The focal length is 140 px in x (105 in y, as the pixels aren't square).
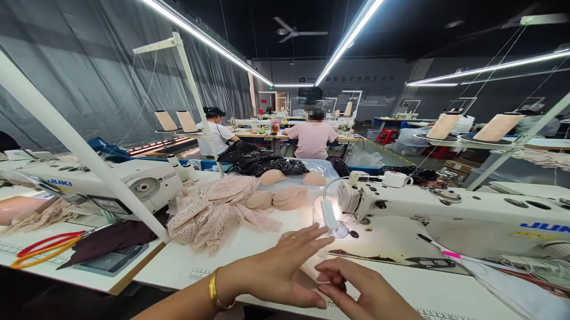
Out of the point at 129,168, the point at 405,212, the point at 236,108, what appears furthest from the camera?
the point at 236,108

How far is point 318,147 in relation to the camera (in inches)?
51.91

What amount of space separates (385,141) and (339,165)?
3.944 m

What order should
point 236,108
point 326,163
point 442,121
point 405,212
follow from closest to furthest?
point 405,212, point 442,121, point 326,163, point 236,108

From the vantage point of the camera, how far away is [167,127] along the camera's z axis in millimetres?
623

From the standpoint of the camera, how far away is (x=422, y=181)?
577mm

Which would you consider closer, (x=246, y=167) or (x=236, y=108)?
(x=246, y=167)

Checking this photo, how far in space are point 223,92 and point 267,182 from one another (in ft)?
14.685

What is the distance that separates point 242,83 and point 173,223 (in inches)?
221.91

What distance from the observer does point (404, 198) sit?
1.033 feet

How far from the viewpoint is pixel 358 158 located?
172.2 centimetres

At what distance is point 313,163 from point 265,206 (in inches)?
18.27

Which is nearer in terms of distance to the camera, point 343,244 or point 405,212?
point 405,212

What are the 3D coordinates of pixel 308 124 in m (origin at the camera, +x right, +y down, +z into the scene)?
(0.220, -0.434, 1.266)

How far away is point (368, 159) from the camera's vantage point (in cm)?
168.6

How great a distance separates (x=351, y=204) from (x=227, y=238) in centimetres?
34.8

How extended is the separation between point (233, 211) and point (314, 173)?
424mm

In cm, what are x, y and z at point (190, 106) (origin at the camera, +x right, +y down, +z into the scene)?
(-202.8, -154.9, 298.3)

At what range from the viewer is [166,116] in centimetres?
60.1

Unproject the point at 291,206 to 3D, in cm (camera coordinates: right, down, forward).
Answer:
(2.4, 22.1, 48.8)

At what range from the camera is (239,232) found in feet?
1.281

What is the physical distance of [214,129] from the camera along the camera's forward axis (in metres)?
1.346

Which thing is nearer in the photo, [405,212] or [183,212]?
[405,212]
